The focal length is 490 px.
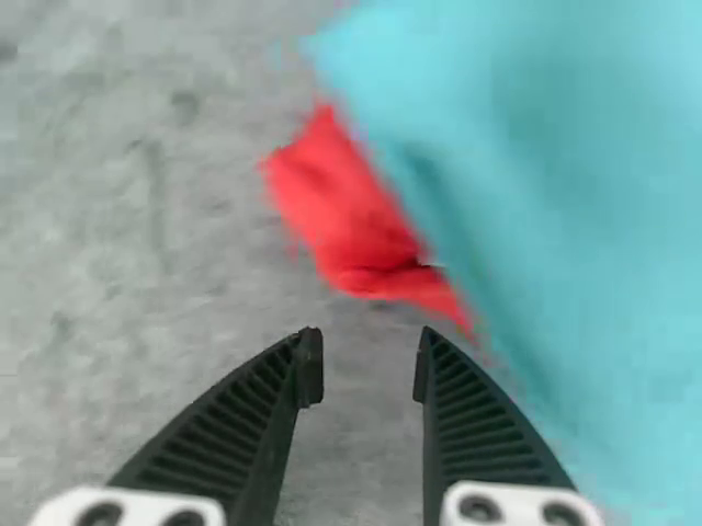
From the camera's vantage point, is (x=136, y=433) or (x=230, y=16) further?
(x=136, y=433)

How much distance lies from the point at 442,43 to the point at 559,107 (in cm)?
3.8

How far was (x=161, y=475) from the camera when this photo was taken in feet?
0.262

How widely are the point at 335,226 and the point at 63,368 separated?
13.3 centimetres

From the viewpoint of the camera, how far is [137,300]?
199 mm

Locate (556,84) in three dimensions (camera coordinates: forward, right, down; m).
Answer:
(0.139, 0.054, -0.050)

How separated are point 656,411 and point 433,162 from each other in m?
0.099

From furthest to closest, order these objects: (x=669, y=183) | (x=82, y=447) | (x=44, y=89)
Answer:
1. (x=82, y=447)
2. (x=44, y=89)
3. (x=669, y=183)

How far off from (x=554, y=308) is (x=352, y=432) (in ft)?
0.369

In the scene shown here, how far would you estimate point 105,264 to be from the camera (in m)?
0.196

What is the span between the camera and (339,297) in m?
0.206

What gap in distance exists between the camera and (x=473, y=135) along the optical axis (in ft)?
0.462

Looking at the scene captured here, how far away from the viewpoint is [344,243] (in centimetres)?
16.2

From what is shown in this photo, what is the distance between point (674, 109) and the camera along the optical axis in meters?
0.137

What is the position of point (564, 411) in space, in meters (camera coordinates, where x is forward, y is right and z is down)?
(0.152, 0.062, 0.045)

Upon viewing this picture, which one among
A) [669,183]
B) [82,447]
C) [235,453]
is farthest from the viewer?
[82,447]

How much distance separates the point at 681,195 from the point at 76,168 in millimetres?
205

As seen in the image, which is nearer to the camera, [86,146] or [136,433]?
[86,146]

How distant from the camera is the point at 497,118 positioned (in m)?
0.140

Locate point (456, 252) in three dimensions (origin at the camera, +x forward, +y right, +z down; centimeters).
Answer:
(15.0, 2.9, -0.3)

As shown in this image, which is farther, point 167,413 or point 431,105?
point 167,413

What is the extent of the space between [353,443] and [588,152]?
152mm

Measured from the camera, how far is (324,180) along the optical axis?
15.9cm
